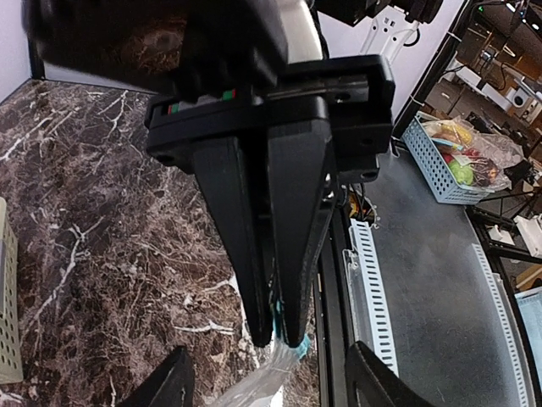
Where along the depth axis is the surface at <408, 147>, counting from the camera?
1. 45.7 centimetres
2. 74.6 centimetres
2.
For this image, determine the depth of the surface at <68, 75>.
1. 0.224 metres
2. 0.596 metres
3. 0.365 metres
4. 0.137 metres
2.
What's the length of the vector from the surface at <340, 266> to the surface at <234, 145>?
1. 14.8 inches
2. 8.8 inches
1.
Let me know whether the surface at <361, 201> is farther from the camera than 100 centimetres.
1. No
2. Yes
1.
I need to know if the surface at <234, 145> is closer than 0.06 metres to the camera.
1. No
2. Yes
1.
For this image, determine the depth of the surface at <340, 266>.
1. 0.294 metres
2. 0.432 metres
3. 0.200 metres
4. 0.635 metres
2.
